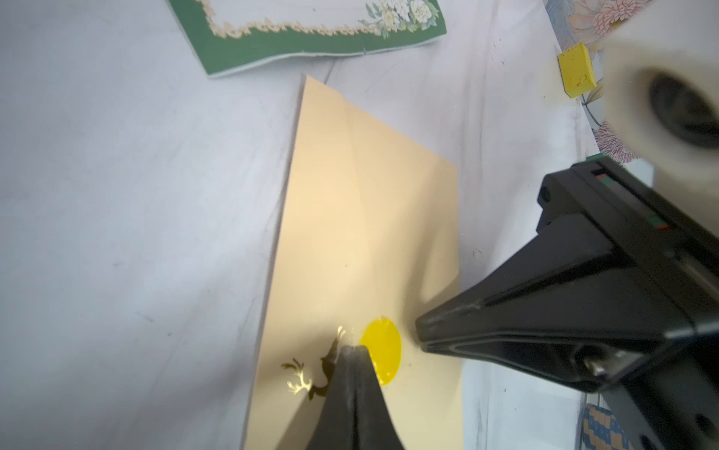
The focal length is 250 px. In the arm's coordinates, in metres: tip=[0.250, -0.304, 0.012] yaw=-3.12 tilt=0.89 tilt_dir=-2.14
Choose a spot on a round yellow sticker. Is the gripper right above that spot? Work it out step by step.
Round yellow sticker: pixel (383, 350)
Where the gripper would land: (350, 359)
Offset right in the image ≈ 0.016 m
Offset up in the image ≈ 0.001 m
Image right, in the arm's axes = (cos(yaw), sin(yaw)) = (cos(-3.12), sin(-3.12)) = (-1.000, -0.022)
Image up, in the arm's axes = (-sin(yaw), cos(yaw)) = (0.022, -1.000)
Move = offset right × image right + offset up × image up = 0.016 × (-1.000, -0.022) + 0.001 × (0.022, -1.000) = (-0.016, -0.001) m
Target = tip + move = (0.250, -0.304) + (-0.016, -0.001) = (0.234, -0.305) m
Distance to move = √((-0.016)² + (-0.001)²) = 0.016 m
Lined up (within 0.02 m)? 0.016 < 0.02, so yes
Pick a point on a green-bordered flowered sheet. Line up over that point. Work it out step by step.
Green-bordered flowered sheet: pixel (311, 42)
Where the gripper would land: (350, 359)
Offset right in the image ≈ -0.024 m
Offset up in the image ≈ 0.124 m
Image right, in the arm's axes = (cos(yaw), sin(yaw)) = (cos(-3.12), sin(-3.12)) = (-1.000, -0.022)
Image up, in the arm's axes = (-sin(yaw), cos(yaw)) = (0.022, -1.000)
Move = offset right × image right + offset up × image up = -0.024 × (-1.000, -0.022) + 0.124 × (0.022, -1.000) = (0.027, -0.123) m
Target = tip + move = (0.250, -0.304) + (0.027, -0.123) = (0.277, -0.427) m
Distance to move = √(0.027² + (-0.123)²) = 0.126 m
Lined up to begin with (within 0.02 m)? 0.126 ≥ 0.02, so no
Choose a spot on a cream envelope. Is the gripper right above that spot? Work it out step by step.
Cream envelope: pixel (369, 233)
Where the gripper would land: (350, 359)
Offset right in the image ≈ 0.009 m
Offset up in the image ≈ 0.048 m
Image right, in the arm's axes = (cos(yaw), sin(yaw)) = (cos(-3.12), sin(-3.12)) = (-1.000, -0.022)
Image up, in the arm's axes = (-sin(yaw), cos(yaw)) = (0.022, -1.000)
Move = offset right × image right + offset up × image up = 0.009 × (-1.000, -0.022) + 0.048 × (0.022, -1.000) = (-0.008, -0.048) m
Target = tip + move = (0.250, -0.304) + (-0.008, -0.048) = (0.242, -0.352) m
Distance to move = √((-0.008)² + (-0.048)²) = 0.049 m
Lined up (within 0.02 m)? 0.049 ≥ 0.02, so no
